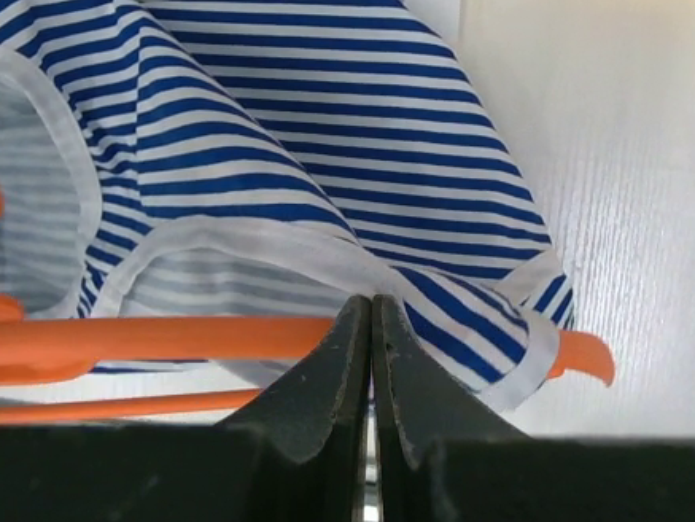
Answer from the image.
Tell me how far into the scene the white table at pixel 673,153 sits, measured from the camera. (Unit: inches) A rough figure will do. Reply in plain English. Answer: About 12 inches.
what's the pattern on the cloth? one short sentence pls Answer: It has blue and white stripes.
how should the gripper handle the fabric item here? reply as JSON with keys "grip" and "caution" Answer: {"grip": "pinch a fold or edge of the cloth gently", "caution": "move slowly so it doesn't snag or slip off"}
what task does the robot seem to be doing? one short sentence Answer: It seems to be putting a garment on an orange hanger or taking it off.
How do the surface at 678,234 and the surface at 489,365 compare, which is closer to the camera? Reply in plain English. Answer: The surface at 489,365.
